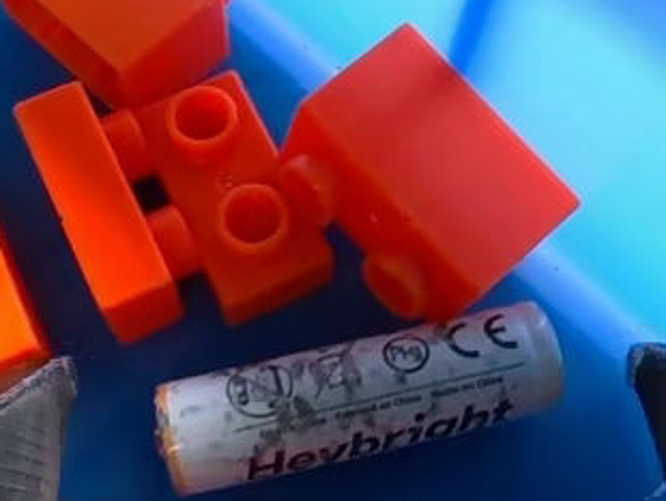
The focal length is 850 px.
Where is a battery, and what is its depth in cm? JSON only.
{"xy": [331, 405], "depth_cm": 10.1}
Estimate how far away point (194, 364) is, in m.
0.117
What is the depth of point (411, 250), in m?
0.104
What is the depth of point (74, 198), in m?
0.110
